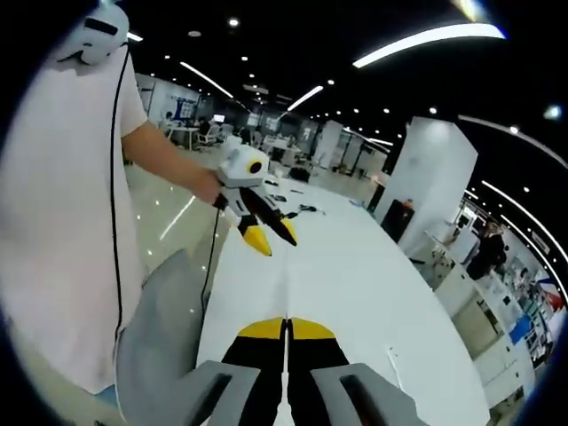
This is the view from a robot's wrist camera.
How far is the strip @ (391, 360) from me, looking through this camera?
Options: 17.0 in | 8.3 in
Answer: 17.0 in
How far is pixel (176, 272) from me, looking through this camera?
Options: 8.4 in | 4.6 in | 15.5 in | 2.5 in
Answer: 15.5 in
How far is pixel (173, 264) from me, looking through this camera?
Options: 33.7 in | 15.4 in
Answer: 15.4 in
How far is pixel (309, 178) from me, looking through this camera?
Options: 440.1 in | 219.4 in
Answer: 219.4 in
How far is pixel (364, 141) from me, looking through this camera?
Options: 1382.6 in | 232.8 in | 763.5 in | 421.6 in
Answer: 232.8 in
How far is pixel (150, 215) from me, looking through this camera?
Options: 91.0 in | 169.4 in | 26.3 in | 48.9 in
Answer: 91.0 in
